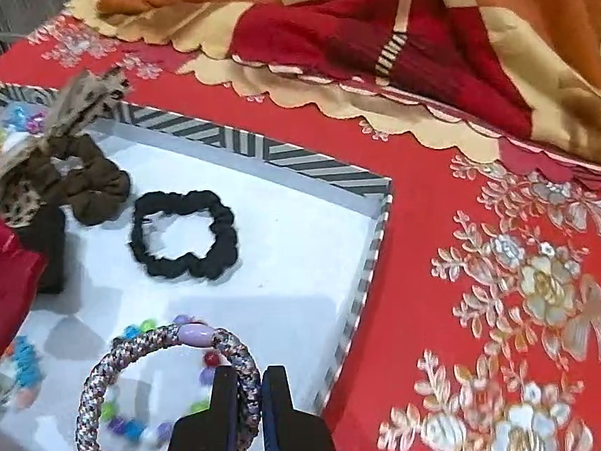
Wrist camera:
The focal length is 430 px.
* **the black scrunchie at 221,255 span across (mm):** 61
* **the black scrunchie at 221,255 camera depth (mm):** 239
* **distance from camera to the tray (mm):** 263
